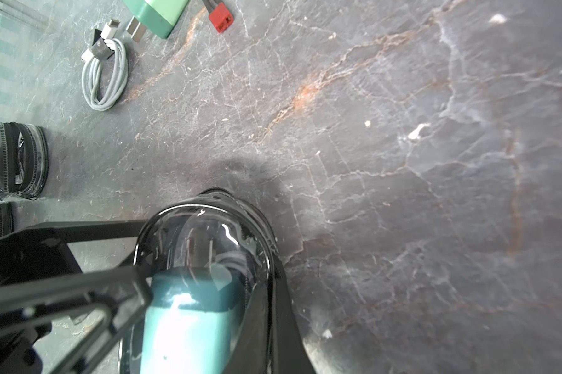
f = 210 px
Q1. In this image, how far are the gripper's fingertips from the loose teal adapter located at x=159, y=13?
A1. 19.8cm

